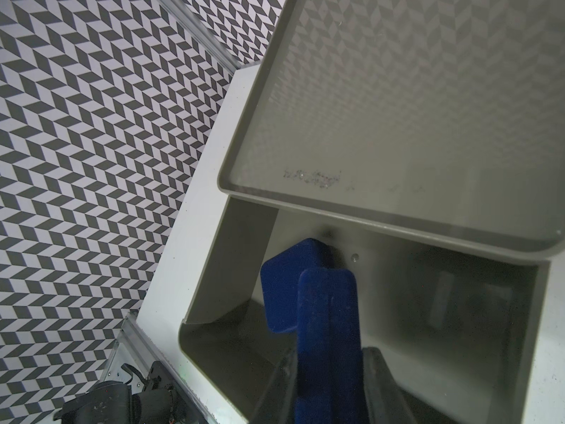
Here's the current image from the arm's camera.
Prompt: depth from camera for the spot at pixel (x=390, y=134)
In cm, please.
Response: 11.7

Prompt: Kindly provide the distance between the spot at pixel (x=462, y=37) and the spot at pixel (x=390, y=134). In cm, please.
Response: 5.4

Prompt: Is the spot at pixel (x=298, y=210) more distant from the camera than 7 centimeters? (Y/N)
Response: Y

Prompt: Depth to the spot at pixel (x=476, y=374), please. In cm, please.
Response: 10.7

